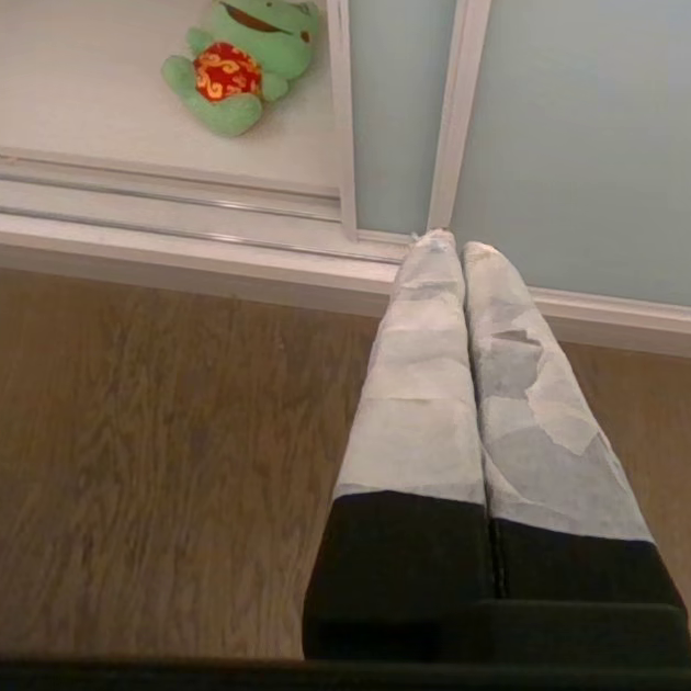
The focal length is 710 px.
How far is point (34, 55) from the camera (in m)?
0.808
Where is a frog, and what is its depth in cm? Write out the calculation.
Position in the image: (252, 36)
Edges: (195, 116), (286, 0)
Span in the image = sqrt((286 - 195)^2 + (116 - 0)^2) = 147 px
Physical span: about 15.9 cm
Distance from the camera = focal length * physical span / span in the image = 710 * 15.9 / 147 = 76.8 cm
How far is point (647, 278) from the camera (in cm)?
64.6
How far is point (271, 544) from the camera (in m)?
0.664
